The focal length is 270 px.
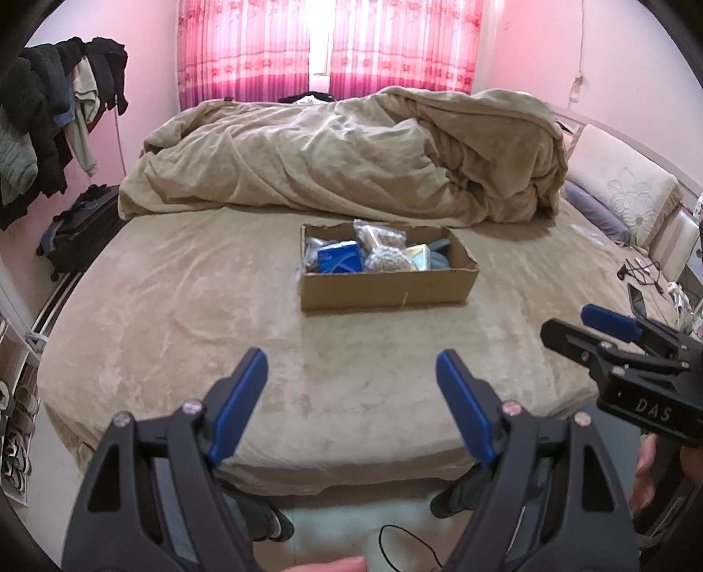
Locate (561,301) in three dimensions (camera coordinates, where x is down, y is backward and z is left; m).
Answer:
(0.035, -0.429, -0.437)

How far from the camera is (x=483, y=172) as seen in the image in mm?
548

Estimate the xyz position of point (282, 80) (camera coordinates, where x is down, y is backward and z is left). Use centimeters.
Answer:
(-199.6, -203.0, 65.8)

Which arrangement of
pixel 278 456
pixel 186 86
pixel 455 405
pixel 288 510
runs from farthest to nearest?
pixel 186 86
pixel 288 510
pixel 278 456
pixel 455 405

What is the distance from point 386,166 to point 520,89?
2478mm

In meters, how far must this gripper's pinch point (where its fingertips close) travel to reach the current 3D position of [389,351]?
0.22

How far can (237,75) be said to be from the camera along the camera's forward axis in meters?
1.90

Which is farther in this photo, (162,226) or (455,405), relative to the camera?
(162,226)

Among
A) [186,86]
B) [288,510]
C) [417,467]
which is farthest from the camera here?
[186,86]

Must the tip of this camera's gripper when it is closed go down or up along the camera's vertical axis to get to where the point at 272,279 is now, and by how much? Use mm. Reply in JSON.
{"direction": "up", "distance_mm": 42}

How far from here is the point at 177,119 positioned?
0.53 metres

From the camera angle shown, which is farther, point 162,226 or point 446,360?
point 162,226

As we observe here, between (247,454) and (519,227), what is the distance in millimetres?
818

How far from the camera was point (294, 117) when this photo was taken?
2.197 ft

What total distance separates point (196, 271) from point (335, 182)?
0.33 meters

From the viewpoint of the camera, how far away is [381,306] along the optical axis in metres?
0.38

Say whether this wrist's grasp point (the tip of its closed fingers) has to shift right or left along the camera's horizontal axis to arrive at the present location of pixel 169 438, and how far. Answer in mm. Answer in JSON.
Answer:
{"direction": "left", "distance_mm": 54}

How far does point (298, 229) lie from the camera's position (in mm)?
530

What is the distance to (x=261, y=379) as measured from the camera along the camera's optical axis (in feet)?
0.36

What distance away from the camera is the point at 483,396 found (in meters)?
0.08

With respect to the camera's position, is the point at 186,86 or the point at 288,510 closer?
the point at 288,510

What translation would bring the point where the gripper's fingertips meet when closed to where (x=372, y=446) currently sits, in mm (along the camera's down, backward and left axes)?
(143, -128, -25)

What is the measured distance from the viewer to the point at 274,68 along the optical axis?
76.03 inches

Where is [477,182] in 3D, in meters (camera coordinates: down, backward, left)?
(-0.257, -0.595, -0.325)

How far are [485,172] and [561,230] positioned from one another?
455mm

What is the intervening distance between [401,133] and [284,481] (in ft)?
2.17

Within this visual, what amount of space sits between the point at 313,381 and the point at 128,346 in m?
0.28
